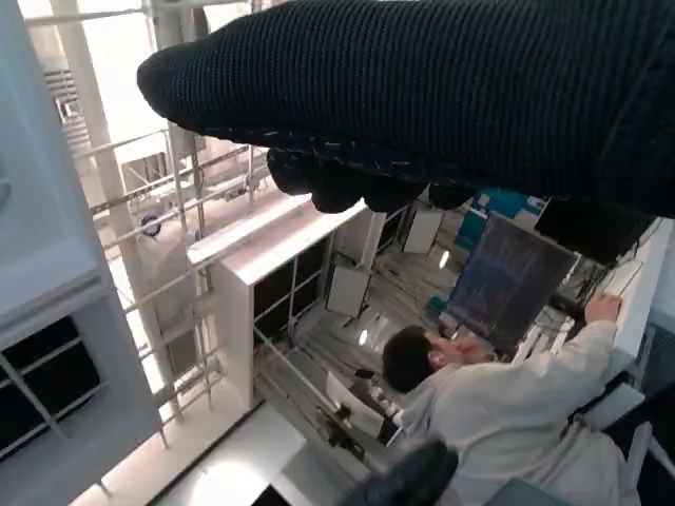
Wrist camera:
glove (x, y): <443, 96>
